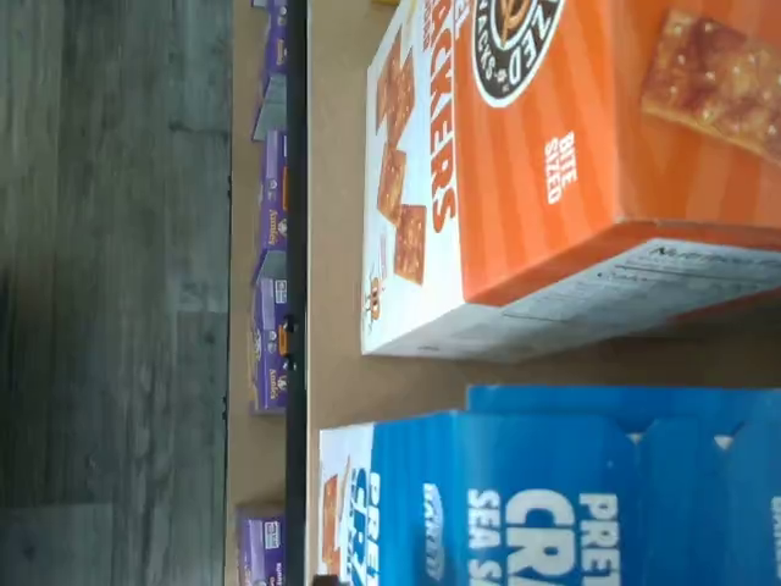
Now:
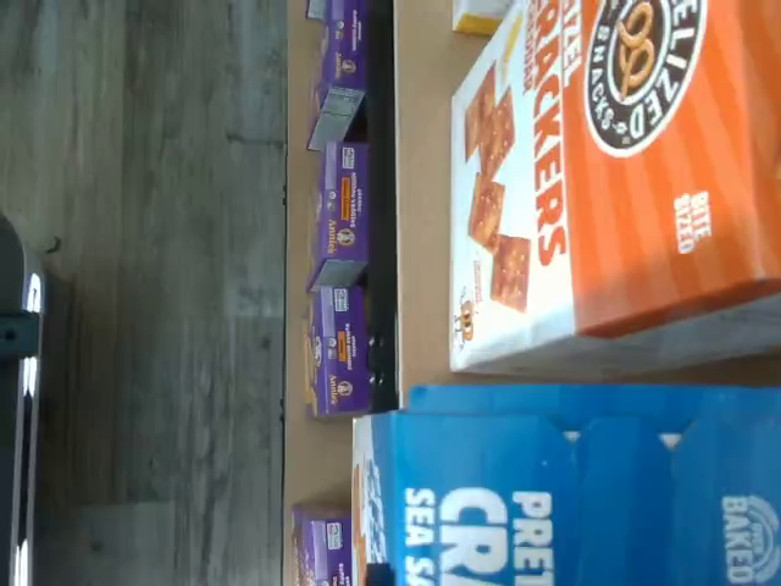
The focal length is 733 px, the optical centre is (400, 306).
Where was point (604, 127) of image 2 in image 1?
[487, 77]
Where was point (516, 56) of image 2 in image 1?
[418, 16]
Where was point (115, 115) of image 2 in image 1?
[52, 103]
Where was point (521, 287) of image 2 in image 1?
[419, 257]
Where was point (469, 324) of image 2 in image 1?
[376, 302]
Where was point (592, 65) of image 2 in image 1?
[478, 12]
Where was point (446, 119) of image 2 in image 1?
[360, 90]
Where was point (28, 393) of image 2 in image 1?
out of view
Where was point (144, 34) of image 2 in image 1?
[84, 21]
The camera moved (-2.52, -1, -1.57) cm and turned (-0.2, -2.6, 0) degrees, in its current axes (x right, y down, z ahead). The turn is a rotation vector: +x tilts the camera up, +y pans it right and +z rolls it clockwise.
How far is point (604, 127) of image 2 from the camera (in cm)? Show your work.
In image 1: (487, 77)
Lens distortion: small
With the camera's turn undone = (487, 77) rotated by (0.2, 2.6, 0) degrees = (521, 73)
Parallax in x = 521 - 604 = -83 px
Pixels from centre = 521 - 400 = 121 px
Depth = (focal length × move right - pixels from centre × move ahead) / parallax = (733 × (-2.52) - 121 × (-1.57)) / (-83) = (-1847.16 - (-189.97)) / (-83) = -1657.19 / (-83) = 20.0 cm
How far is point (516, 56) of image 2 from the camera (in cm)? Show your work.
In image 1: (418, 16)
Lens distortion: small
With the camera's turn undone = (418, 16) rotated by (0.2, 2.6, 0) degrees = (451, 12)
Parallax in x = 451 - 516 = -65 px
Pixels from centre = 451 - 400 = 51 px
Depth = (focal length × move right - pixels from centre × move ahead) / parallax = (733 × (-2.52) - 51 × (-1.57)) / (-65) = (-1847.16 - (-80.07)) / (-65) = -1767.09 / (-65) = 27.2 cm
